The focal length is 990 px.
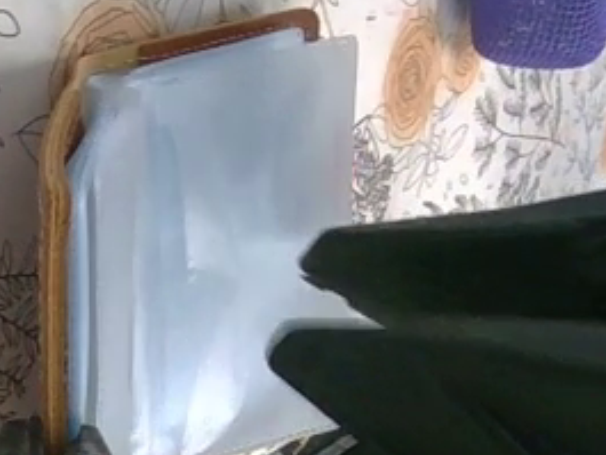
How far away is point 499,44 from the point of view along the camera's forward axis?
0.34m

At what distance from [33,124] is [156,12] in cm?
4.2

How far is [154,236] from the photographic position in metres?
0.21

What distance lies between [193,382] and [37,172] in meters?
0.07

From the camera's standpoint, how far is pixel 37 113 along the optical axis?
0.19 meters

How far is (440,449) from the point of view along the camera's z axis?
0.20 metres

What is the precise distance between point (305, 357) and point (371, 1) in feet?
0.43

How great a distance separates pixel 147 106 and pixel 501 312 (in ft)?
0.28

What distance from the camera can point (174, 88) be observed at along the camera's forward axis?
0.21 metres

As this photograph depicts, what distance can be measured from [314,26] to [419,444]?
11.4 centimetres

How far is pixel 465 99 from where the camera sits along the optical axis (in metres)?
0.37

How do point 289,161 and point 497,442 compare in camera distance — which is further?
point 289,161

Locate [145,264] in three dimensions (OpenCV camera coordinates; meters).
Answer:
(-0.034, 0.008, 0.210)

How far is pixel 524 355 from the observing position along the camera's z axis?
0.605 ft

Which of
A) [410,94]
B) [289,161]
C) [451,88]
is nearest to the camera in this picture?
[289,161]

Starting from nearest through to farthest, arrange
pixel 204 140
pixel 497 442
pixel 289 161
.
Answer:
pixel 497 442
pixel 204 140
pixel 289 161

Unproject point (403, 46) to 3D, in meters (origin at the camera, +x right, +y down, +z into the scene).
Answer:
(0.028, -0.054, 0.321)

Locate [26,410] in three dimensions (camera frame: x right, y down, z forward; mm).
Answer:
(-58, 38, 199)

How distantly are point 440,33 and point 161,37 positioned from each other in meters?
0.15

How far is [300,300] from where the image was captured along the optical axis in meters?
0.25

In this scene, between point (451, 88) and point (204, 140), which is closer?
point (204, 140)

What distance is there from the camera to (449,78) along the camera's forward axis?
359 mm

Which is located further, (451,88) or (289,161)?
(451,88)
